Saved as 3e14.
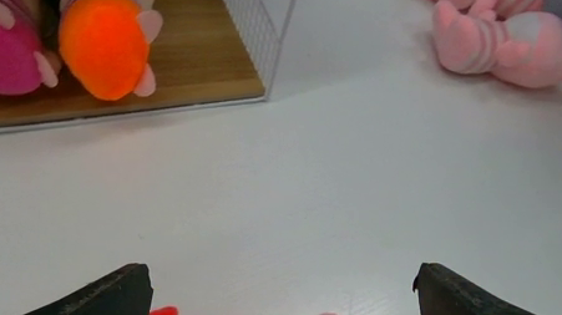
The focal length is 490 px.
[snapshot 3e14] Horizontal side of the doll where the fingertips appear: right
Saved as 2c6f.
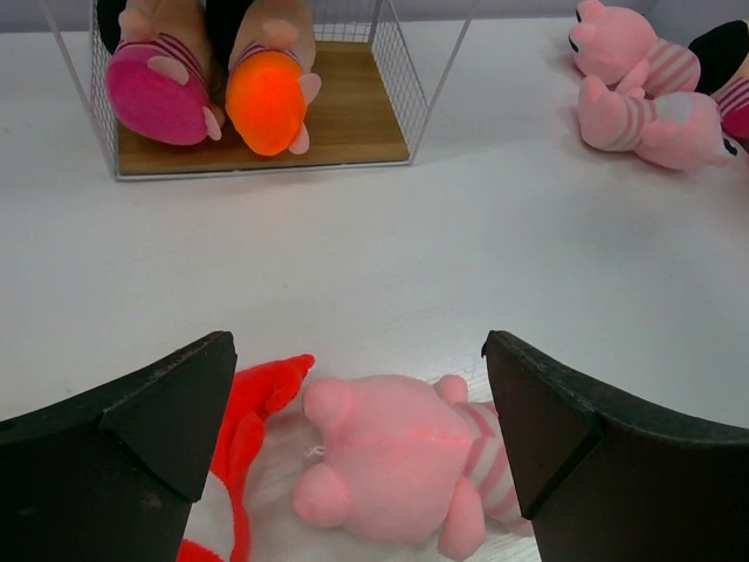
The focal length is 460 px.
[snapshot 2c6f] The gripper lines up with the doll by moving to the left.
